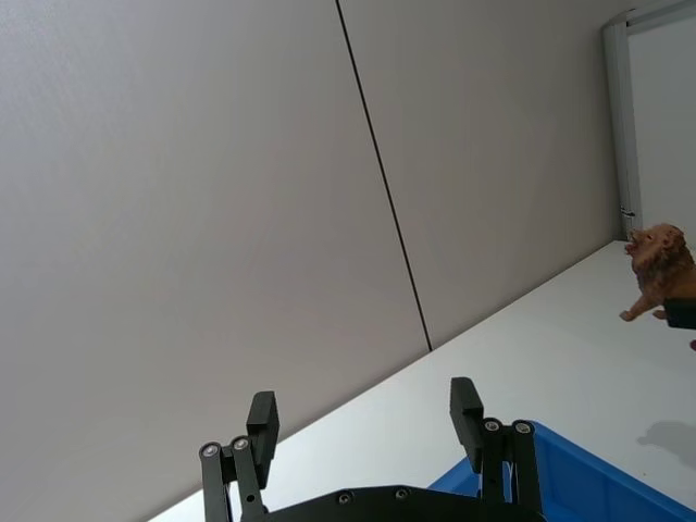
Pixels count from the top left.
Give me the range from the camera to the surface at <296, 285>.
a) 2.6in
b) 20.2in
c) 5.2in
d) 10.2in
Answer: b) 20.2in
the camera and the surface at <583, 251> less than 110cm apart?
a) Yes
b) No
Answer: a) Yes
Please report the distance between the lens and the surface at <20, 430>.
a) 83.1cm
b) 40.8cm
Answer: b) 40.8cm
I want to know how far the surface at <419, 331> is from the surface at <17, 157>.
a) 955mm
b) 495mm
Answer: b) 495mm
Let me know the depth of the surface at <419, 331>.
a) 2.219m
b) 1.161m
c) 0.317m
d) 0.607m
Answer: d) 0.607m
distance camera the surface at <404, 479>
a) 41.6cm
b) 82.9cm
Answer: a) 41.6cm
